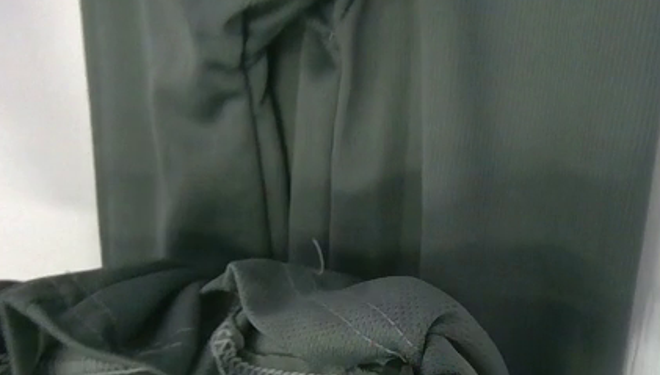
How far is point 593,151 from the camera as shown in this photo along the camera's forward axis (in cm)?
15.8

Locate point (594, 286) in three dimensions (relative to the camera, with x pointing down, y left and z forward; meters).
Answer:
(0.024, -0.066, 0.162)

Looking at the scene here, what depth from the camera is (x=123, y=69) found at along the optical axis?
25.9 cm

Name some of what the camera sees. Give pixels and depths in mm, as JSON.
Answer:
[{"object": "strip", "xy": [383, 82], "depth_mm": 192}]

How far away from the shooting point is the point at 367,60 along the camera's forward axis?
7.59 inches

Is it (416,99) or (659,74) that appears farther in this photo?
(416,99)

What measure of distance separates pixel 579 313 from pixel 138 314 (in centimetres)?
12.2

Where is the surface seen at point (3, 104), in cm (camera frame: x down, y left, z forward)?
(-3.5, 14.1, 32.7)

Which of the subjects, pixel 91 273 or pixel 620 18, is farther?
pixel 91 273

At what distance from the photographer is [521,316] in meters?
0.17

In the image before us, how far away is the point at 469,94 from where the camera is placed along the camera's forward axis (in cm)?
17.4

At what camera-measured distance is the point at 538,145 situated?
165 mm

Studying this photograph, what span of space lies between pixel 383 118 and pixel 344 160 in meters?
0.02

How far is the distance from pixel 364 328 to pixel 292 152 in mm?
80

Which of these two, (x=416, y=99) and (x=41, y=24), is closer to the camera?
(x=416, y=99)

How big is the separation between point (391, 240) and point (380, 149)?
0.03m

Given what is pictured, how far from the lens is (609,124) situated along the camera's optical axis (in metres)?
0.16

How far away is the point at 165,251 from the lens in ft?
0.80
